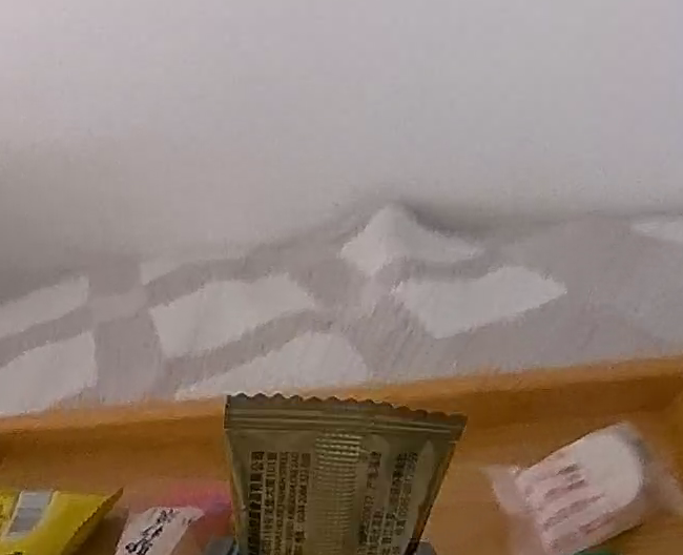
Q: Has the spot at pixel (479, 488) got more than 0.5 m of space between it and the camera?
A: No.
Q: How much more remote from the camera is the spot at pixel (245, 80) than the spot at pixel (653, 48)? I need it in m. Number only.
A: 0.068
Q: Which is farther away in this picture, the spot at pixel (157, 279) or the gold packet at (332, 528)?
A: spot at pixel (157, 279)
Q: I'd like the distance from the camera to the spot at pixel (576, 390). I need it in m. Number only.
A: 0.276
